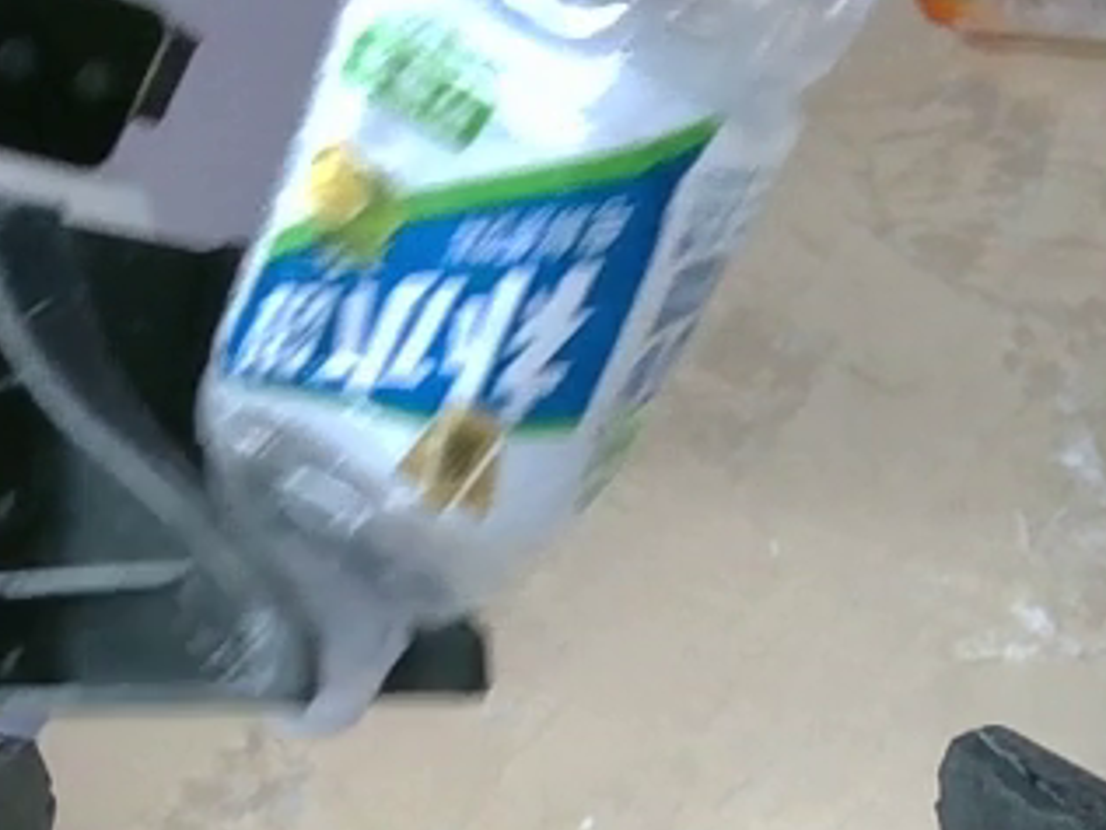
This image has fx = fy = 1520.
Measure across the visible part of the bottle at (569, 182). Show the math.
Real span ≈ 6.3 cm
Edges: (326, 57), (727, 264)
Apparent span = √((727 − 326)² + (264 − 57)²) = 451 px
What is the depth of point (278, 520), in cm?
24.4
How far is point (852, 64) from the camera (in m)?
0.783
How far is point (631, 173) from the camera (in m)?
0.199
